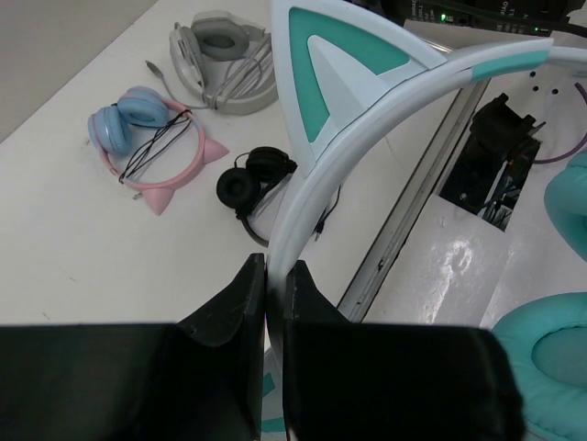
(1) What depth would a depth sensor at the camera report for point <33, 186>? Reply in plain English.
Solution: The depth is 25.2 inches.
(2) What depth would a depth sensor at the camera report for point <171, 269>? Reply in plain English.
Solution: The depth is 22.6 inches.
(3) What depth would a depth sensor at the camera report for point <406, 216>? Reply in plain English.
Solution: The depth is 23.8 inches.
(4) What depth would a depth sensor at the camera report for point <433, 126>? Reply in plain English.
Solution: The depth is 26.4 inches.
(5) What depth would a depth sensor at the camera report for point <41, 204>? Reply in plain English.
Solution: The depth is 24.6 inches.
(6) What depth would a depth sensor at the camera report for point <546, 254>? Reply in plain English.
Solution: The depth is 22.4 inches.
